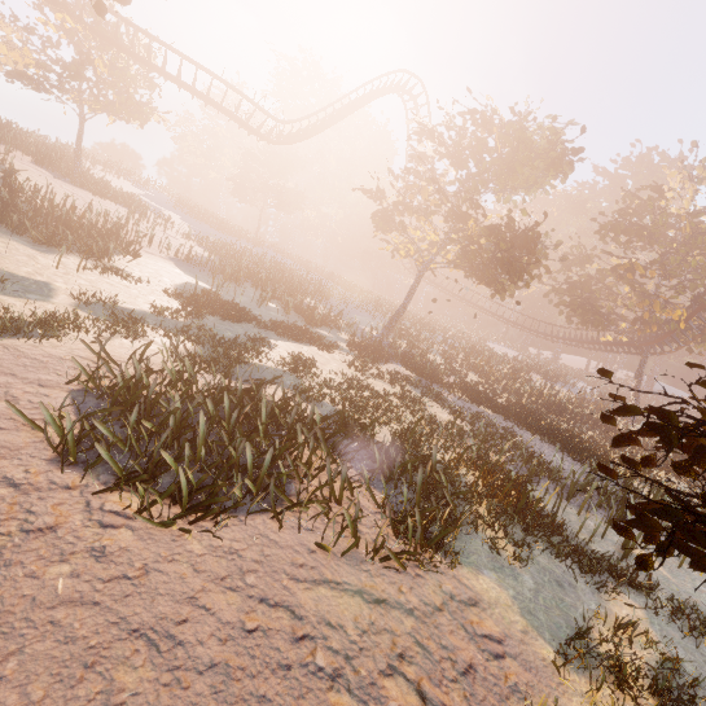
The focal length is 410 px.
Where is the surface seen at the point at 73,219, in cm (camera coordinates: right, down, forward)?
(-1246, -592, 1876)

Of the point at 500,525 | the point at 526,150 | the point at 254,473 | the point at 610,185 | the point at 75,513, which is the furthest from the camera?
the point at 610,185

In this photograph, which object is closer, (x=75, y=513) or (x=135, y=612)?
(x=135, y=612)

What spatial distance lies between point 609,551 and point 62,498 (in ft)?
31.6

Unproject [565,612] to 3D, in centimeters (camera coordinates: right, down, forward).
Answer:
(345, 421, 660)

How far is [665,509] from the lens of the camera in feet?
11.0

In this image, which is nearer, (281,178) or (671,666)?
(671,666)

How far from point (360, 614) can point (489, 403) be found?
16.4 m

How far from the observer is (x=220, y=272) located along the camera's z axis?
24500 millimetres

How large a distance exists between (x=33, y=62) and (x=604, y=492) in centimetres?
3510

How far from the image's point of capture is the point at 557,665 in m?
5.50

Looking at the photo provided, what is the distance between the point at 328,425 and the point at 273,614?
570cm

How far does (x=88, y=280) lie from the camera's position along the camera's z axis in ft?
47.5

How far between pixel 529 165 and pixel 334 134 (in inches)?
1775

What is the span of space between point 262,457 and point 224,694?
14.2 feet

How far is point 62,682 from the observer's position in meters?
3.14

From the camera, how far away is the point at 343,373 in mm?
15838

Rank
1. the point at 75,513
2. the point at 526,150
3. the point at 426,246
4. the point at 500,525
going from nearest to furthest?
the point at 75,513
the point at 500,525
the point at 526,150
the point at 426,246

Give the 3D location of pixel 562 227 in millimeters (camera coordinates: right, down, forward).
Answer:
(33215, -19809, 65461)

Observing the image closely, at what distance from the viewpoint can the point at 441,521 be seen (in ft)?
24.8

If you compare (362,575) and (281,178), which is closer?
(362,575)

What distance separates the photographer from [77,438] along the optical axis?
5.84 metres

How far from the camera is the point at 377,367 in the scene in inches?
780
